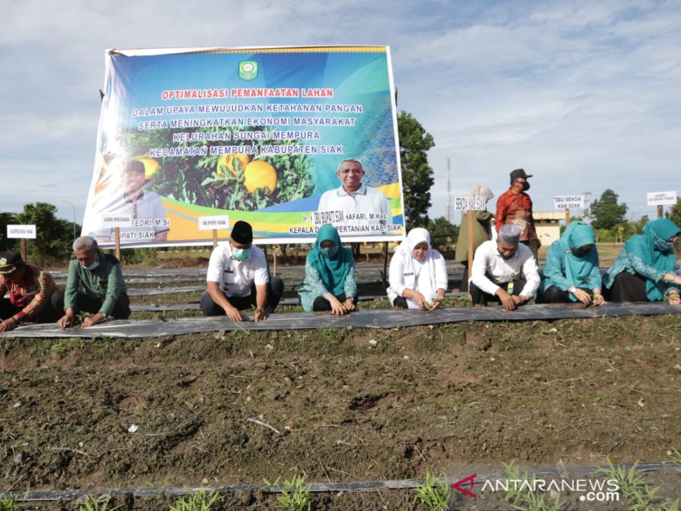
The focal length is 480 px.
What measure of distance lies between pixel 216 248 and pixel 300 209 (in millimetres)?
2895

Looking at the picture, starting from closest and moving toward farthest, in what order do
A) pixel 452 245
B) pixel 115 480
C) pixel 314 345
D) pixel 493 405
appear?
pixel 115 480
pixel 493 405
pixel 314 345
pixel 452 245

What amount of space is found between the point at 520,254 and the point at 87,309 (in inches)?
160

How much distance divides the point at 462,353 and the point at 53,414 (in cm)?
264

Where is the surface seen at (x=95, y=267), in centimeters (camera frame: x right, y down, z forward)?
(-217, 10, 417)

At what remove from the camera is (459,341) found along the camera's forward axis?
3.66 metres

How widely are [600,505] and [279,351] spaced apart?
2.25 metres

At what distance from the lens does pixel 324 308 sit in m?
4.30

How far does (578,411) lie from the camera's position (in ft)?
8.09

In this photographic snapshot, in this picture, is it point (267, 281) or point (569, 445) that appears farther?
point (267, 281)

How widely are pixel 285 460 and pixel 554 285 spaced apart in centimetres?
326

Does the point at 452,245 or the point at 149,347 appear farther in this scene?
the point at 452,245

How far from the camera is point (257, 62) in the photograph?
23.9 ft

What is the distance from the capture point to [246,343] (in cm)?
357

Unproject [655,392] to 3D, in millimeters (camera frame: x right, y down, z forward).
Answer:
(1762, 765, 2705)

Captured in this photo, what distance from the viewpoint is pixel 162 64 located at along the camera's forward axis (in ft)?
23.9

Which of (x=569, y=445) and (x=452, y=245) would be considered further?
(x=452, y=245)

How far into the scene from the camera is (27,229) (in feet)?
17.0

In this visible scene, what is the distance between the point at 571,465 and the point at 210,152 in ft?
20.6

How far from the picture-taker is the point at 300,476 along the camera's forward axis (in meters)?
2.01

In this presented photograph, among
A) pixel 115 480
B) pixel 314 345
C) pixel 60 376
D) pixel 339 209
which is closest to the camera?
pixel 115 480

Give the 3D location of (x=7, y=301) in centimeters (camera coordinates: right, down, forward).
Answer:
(-306, 42, 430)

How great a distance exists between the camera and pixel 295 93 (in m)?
7.22
